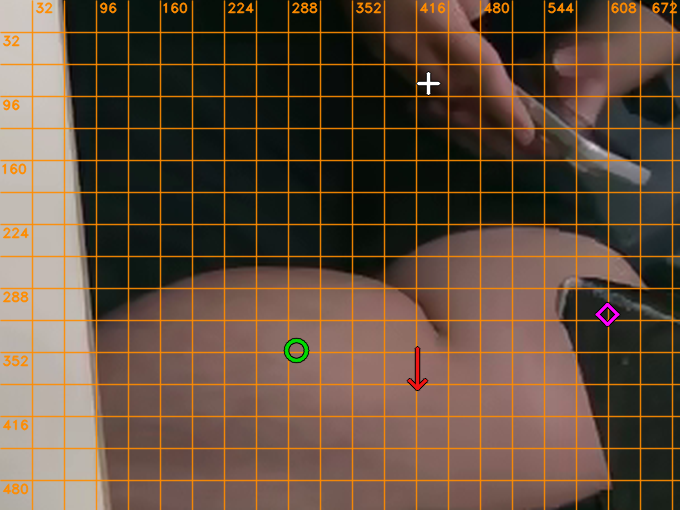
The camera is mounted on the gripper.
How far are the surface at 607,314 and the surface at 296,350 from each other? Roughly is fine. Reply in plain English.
About 0.23 m, straight-line.
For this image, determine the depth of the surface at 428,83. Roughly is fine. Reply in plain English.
I'd estimate 0.52 m.
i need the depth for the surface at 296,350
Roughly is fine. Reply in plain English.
Around 0.32 m.
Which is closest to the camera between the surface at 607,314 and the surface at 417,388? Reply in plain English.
The surface at 607,314, I think.
